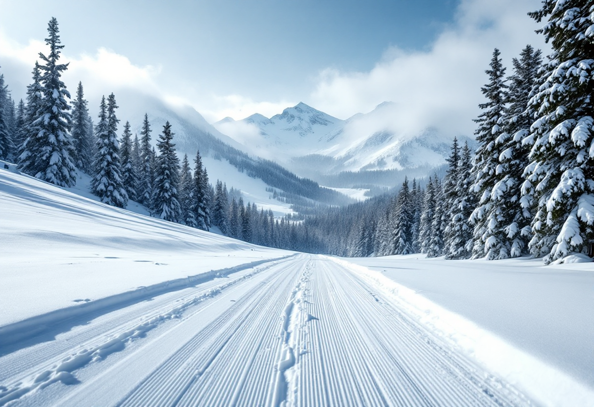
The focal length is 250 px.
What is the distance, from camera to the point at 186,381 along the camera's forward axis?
2072 mm

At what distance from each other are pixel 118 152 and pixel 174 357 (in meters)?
39.4

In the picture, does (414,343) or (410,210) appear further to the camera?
(410,210)

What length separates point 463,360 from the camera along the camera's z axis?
2.66m

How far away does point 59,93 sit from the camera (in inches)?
966

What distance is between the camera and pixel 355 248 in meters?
73.1

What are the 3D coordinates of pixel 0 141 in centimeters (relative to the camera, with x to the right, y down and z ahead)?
(-4123, -865, 3428)

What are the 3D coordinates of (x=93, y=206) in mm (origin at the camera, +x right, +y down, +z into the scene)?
(-15861, 209, 19234)

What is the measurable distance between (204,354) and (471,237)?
24441 mm

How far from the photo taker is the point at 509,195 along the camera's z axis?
15.1 metres

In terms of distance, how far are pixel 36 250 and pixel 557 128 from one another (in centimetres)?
1775

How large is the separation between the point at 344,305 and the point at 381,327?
1.26 meters

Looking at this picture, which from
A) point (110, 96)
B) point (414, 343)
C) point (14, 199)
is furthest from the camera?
point (110, 96)

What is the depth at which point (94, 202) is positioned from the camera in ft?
68.4

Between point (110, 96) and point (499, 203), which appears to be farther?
point (110, 96)

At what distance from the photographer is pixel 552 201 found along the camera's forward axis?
29.5 feet

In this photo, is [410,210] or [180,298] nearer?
[180,298]

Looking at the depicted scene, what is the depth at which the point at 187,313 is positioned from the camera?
378 cm

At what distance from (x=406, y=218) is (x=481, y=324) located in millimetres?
41373

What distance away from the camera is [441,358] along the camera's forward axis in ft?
8.82

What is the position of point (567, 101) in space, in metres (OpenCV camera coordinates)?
(10.52, -3.96, 9.59)

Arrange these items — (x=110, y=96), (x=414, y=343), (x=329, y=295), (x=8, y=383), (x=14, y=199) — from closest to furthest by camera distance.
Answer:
1. (x=8, y=383)
2. (x=414, y=343)
3. (x=329, y=295)
4. (x=14, y=199)
5. (x=110, y=96)

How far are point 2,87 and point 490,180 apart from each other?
72.7 m
